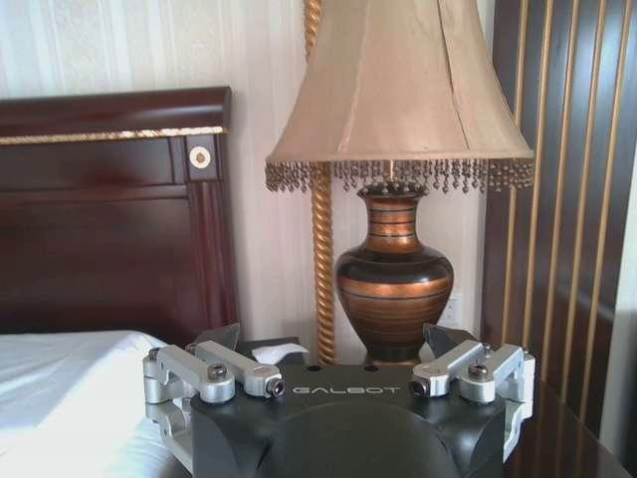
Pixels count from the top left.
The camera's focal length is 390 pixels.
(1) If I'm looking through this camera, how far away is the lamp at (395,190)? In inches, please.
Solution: 25.4 in.
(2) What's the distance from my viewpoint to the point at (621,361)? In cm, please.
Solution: 95.7 cm.
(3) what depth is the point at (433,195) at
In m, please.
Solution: 0.918 m.
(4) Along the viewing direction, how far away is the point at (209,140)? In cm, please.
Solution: 81.8 cm.
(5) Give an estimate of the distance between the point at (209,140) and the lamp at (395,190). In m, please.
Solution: 0.414 m.
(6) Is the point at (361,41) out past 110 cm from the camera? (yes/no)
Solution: No.
